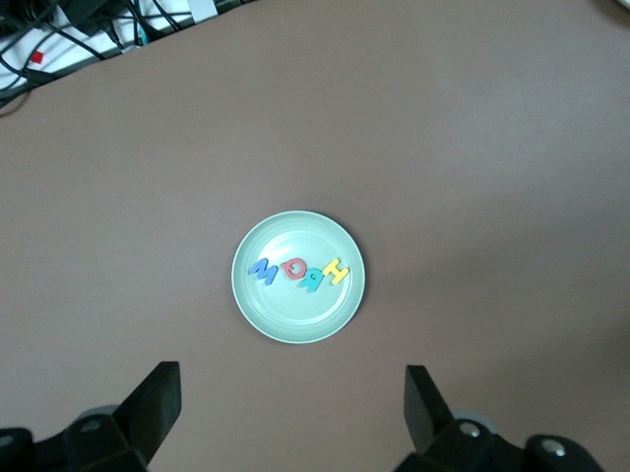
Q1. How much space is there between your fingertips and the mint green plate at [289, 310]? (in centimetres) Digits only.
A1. 43.1

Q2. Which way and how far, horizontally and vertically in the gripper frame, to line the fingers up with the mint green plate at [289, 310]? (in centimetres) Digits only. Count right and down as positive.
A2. [-3.4, 8.3]

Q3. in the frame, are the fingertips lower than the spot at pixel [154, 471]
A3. no

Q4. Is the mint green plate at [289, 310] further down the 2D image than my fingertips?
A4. no

